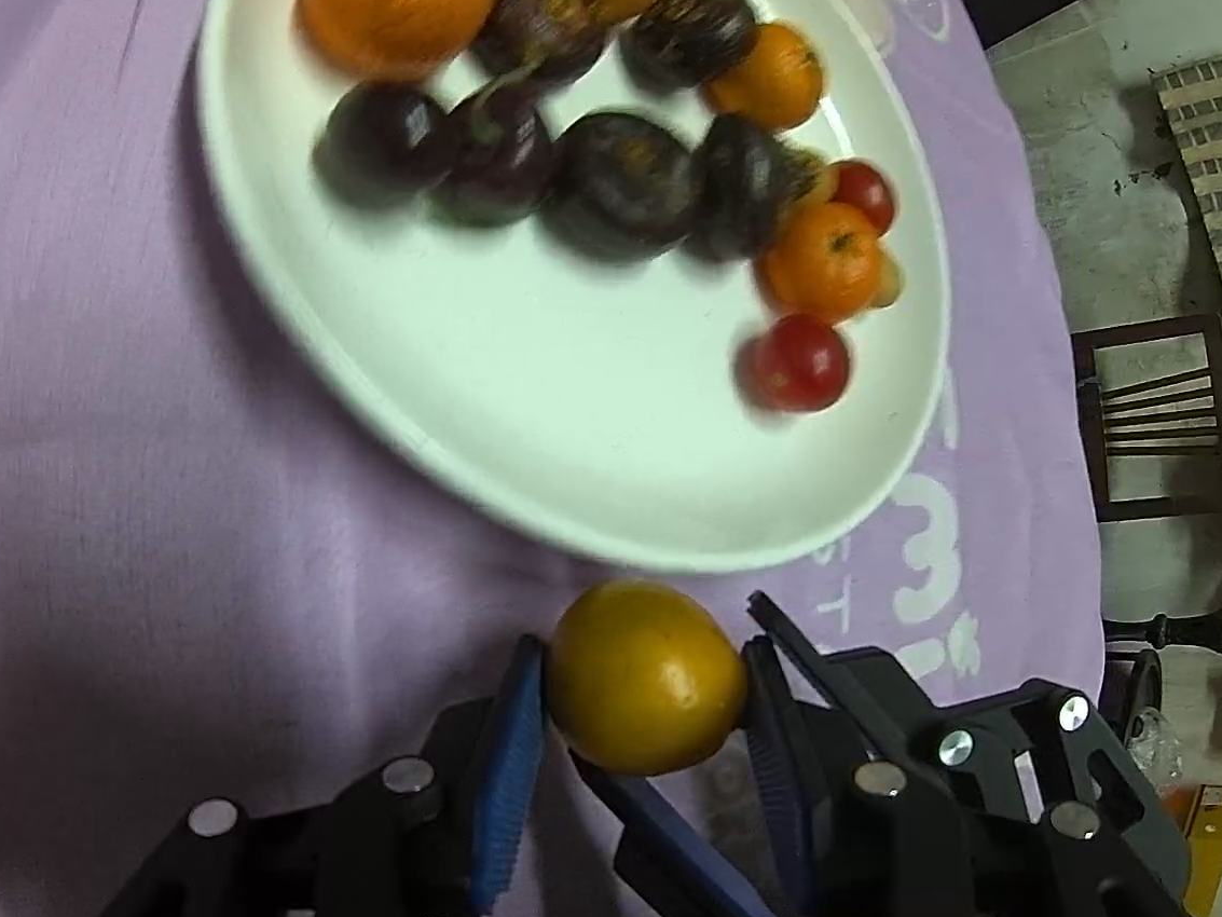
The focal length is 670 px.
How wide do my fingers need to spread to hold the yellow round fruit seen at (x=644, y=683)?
The span of the yellow round fruit seen at (x=644, y=683) from edge to edge is 3.7 centimetres.
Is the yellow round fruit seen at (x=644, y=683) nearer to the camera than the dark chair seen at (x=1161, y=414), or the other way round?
Measured from the camera, the closer of the dark chair seen at (x=1161, y=414) and the yellow round fruit seen at (x=644, y=683) is the yellow round fruit.
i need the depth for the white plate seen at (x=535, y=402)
Measured from the camera, the white plate seen at (x=535, y=402) is 15.1 centimetres away.
